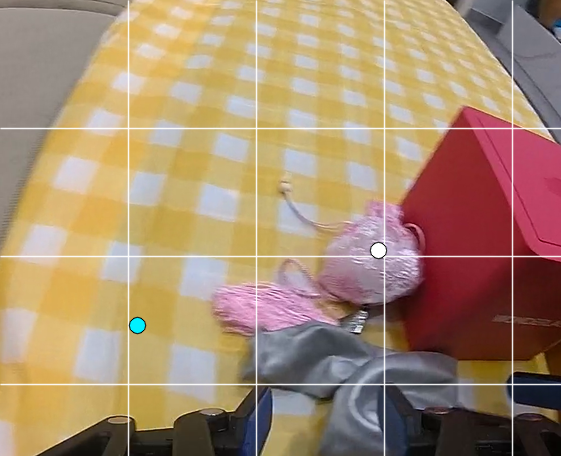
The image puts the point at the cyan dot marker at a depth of 21.7 cm.
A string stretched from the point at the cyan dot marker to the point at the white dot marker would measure 14.4 cm.
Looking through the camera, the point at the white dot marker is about 24.4 cm away.
